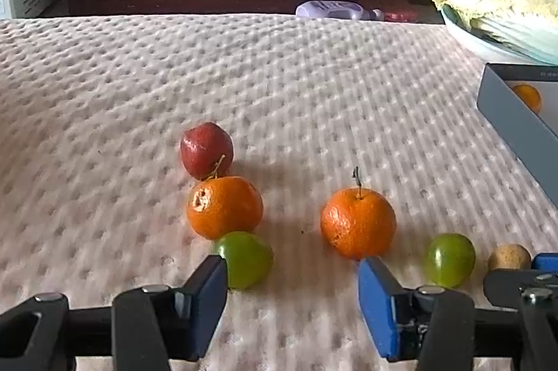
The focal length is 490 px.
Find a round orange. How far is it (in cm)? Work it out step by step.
Location: (221, 205)
Opposite edges: (186, 216), (261, 197)
Apparent size = sqrt((261 - 186)^2 + (216 - 197)^2) = 77 px
True size: about 4.0 cm
Distance from the camera = focal length * true size / apparent size = 490 * 4.0 / 77 = 25.5 cm
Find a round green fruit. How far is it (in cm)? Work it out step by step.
Location: (250, 258)
Opposite edges: (234, 232), (256, 283)
Apparent size = sqrt((256 - 234)^2 + (283 - 232)^2) = 56 px
True size: about 2.7 cm
Distance from the camera = focal length * true size / apparent size = 490 * 2.7 / 56 = 23.6 cm
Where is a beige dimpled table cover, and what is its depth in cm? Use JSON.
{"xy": [19, 170], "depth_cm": 28.9}
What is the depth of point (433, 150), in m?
0.342
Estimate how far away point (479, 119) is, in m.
0.385
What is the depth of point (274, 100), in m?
0.386
